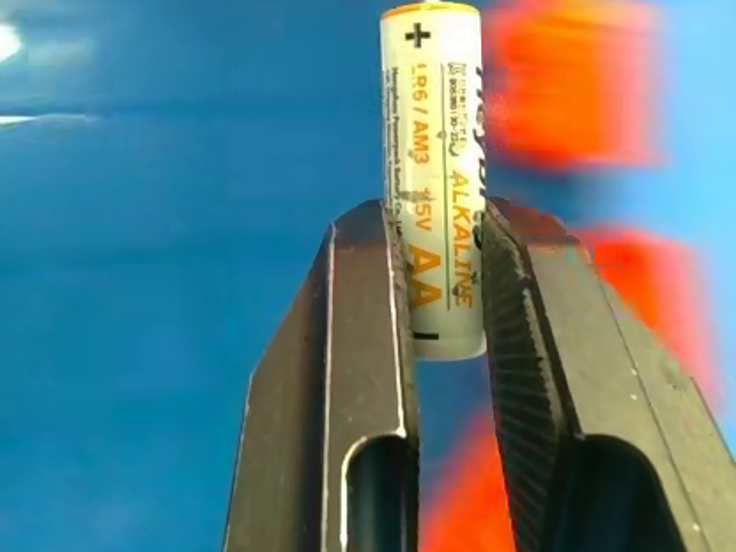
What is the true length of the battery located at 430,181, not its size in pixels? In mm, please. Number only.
47

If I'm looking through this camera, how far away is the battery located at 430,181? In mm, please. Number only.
90

